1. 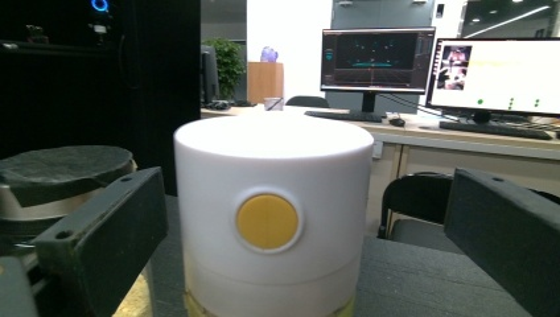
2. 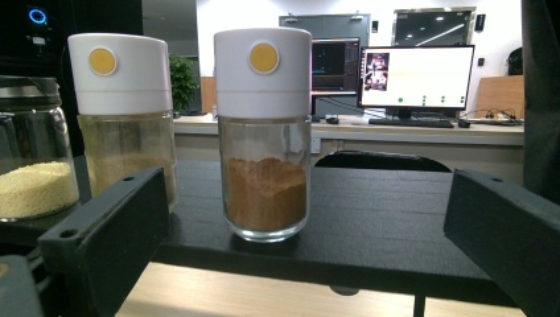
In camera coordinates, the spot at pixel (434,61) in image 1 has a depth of 146 cm.
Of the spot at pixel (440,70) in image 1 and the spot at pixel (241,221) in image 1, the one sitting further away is the spot at pixel (440,70) in image 1.
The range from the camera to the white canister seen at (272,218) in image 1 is 6 cm.
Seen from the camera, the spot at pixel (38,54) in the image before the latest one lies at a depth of 105 cm.
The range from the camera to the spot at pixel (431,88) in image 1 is 150 cm.
